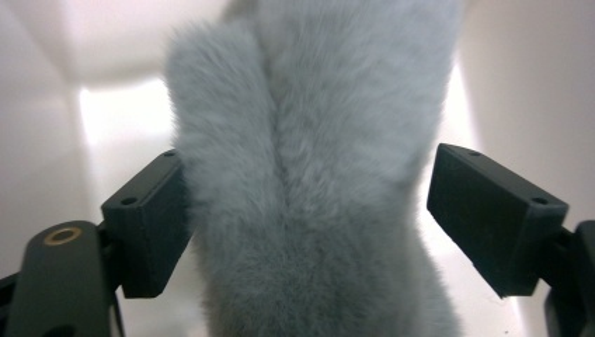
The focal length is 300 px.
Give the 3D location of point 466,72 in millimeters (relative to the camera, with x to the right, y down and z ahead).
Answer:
(106, -60, 189)

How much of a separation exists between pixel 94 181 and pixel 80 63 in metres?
0.056

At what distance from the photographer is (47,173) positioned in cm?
12.7

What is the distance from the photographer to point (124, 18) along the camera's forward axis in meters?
0.148

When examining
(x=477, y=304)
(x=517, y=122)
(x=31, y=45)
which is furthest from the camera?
(x=517, y=122)

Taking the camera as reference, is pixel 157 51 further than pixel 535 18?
No

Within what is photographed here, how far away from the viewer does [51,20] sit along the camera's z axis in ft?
0.440

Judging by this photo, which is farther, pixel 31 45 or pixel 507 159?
pixel 507 159

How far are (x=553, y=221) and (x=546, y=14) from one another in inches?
8.59

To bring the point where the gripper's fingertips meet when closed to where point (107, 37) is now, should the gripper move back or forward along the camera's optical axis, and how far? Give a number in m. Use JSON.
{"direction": "forward", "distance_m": 0.032}

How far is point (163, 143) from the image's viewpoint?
0.141 m

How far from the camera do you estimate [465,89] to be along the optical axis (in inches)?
7.34

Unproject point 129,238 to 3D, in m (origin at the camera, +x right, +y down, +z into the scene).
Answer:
(-0.038, 0.016, 0.069)

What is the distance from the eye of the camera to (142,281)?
0.072 metres

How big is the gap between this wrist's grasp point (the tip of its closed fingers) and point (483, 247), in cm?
5.3

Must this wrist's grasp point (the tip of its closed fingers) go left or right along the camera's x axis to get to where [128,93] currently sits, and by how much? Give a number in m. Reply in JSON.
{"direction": "left", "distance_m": 0.089}

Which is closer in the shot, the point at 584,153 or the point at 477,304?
the point at 477,304

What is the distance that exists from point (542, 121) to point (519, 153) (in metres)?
0.030

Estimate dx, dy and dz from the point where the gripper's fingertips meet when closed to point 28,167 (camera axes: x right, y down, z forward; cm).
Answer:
(-12.1, -0.7, 1.1)

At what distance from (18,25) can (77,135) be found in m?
0.048

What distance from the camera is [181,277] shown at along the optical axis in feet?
0.462

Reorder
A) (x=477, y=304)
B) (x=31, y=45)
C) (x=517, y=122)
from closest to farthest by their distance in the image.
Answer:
(x=31, y=45)
(x=477, y=304)
(x=517, y=122)

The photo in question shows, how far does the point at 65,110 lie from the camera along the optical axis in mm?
133

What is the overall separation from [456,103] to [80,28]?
0.205m

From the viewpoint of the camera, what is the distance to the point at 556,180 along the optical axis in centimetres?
19.2

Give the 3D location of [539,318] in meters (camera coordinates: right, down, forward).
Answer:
(0.139, 0.086, 0.173)

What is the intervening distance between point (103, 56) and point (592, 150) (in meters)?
0.298
